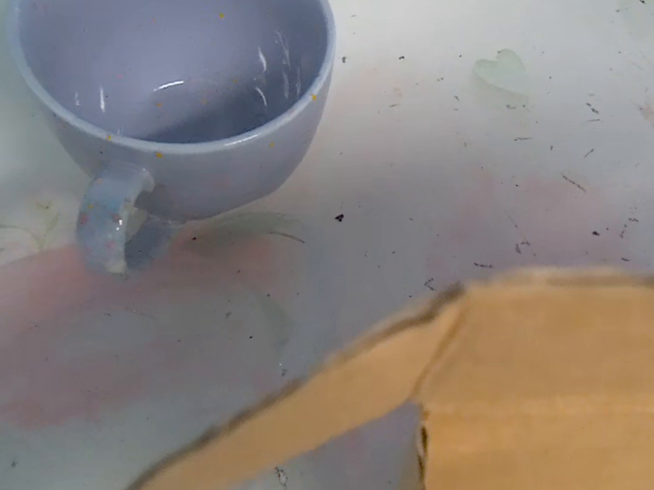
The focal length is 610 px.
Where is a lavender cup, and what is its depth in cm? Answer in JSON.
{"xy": [174, 66], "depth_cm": 29.8}
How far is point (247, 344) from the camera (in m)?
0.268
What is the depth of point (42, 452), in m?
0.235
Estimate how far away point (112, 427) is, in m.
0.243
